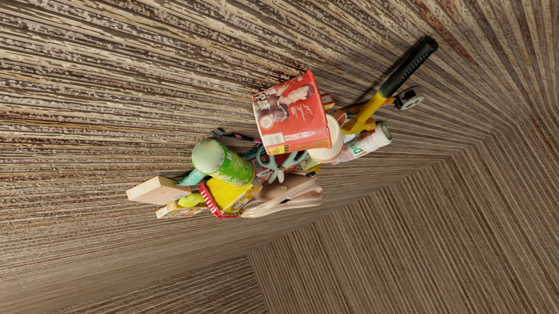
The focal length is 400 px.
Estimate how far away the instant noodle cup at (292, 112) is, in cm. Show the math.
Opposite edges: (308, 69), (331, 147)
Physical size parallel to the image plane ≈ 13.7 cm
Size in pixels = √((331 − 308)² + (147 − 69)²) = 81 px
Depth = focal length × physical size ÷ size in pixels = 400 × 13.7 ÷ 81 = 67.7 cm
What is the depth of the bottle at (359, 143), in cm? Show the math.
Opposite edges: (331, 163), (388, 130)
Physical size parallel to the image plane ≈ 19.9 cm
Size in pixels = √((388 − 331)² + (163 − 130)²) = 66 px
Depth = focal length × physical size ÷ size in pixels = 400 × 19.9 ÷ 66 = 120.6 cm
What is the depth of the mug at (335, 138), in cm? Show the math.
Opposite edges: (343, 111), (317, 161)
Physical size parallel to the image plane ≈ 12.0 cm
Size in pixels = √((343 − 317)² + (161 − 111)²) = 56 px
Depth = focal length × physical size ÷ size in pixels = 400 × 12.0 ÷ 56 = 85.7 cm
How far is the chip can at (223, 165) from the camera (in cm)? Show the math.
Opposite edges: (195, 146), (250, 182)
Physical size parallel to the image plane ≈ 14.3 cm
Size in pixels = √((250 − 195)² + (182 − 146)²) = 66 px
Depth = focal length × physical size ÷ size in pixels = 400 × 14.3 ÷ 66 = 86.7 cm
